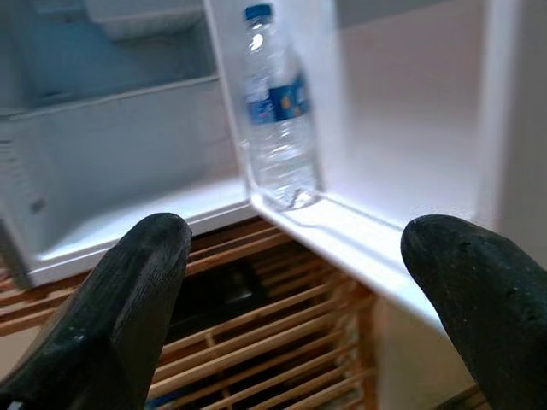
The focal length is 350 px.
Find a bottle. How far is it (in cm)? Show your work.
Pixel: (282, 141)
Edges: (248, 109), (308, 103)
Apparent span = √((308 - 248)² + (109 - 103)²) = 60 px
Actual span ≈ 6.1 cm
Distance from the camera = focal length · actual span / apparent span = 350 · 6.1 / 60 = 35.6 cm
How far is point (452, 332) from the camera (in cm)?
8.1
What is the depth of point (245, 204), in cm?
50.1
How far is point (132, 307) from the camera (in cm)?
6.4
